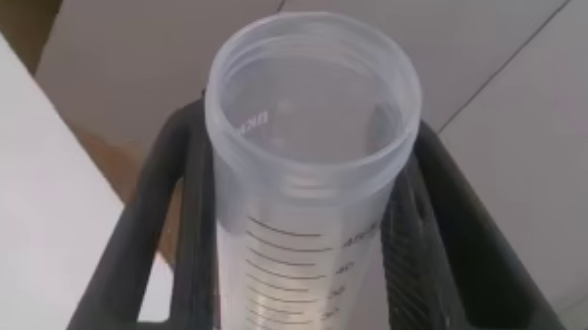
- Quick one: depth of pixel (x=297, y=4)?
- 1.219 m
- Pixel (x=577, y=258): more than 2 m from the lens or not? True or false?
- false
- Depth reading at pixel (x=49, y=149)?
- 0.476 m
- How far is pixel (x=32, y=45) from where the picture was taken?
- 1.700 m
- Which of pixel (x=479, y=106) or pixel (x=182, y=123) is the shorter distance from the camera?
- pixel (x=182, y=123)
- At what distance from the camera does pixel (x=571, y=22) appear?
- 0.922 m
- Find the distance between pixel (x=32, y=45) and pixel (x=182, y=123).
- 1.763 m
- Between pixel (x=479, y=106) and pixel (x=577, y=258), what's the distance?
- 0.336 m
